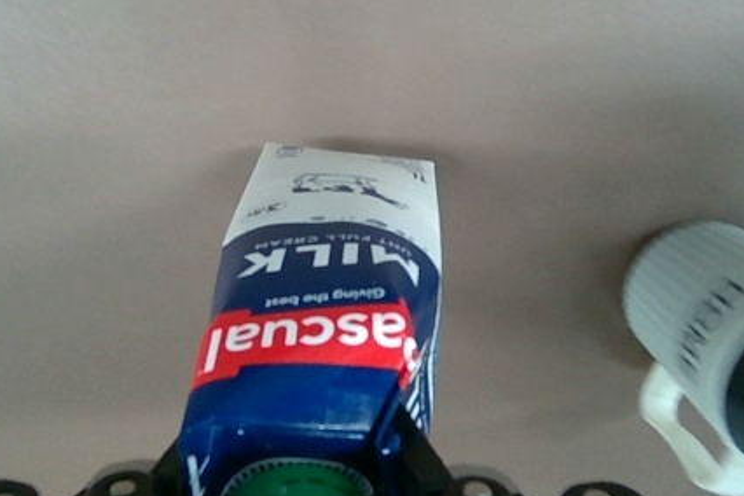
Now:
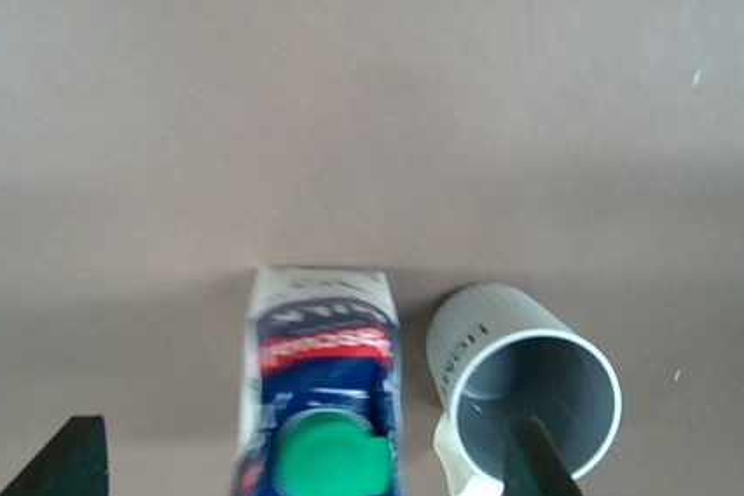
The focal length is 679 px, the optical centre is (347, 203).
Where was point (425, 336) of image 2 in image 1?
[622, 283]
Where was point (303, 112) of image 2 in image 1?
[470, 37]
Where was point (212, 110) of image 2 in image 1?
[361, 45]
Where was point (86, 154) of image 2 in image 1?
[217, 110]
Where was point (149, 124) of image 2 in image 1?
[288, 68]
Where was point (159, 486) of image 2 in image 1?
hidden
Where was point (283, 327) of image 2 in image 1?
moved
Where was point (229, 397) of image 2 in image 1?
hidden
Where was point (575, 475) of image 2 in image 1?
out of view
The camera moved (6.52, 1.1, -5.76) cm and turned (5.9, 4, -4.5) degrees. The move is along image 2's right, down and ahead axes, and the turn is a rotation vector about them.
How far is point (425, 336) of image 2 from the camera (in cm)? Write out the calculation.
In image 1: (622, 283)
Lens distortion: small
Corrected for the turn = (622, 283) rotated by (-5.9, -4, 4.5) degrees = (563, 372)
Parallax in x = 563 - 425 = 138 px
Pixels from centre = 563 - 347 = 216 px
Depth = (focal length * move right - pixels from centre * move ahead) / parallax = (679 * 6.52 - 216 * (-5.76)) / 138 = (4427.08 - (-1244.16)) / 138 = 5671.24 / 138 = 41.1 cm
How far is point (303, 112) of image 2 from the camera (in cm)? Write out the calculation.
In image 1: (470, 37)
Lens distortion: small
Corrected for the turn = (470, 37) rotated by (-5.9, -4, 4.5) degrees = (429, 119)
Parallax in x = 429 - 303 = 126 px
Pixels from centre = 429 - 347 = 82 px
Depth = (focal length * move right - pixels from centre * move ahead) / parallax = (679 * 6.52 - 82 * (-5.76)) / 126 = (4427.08 - (-472.32)) / 126 = 4899.4 / 126 = 38.9 cm
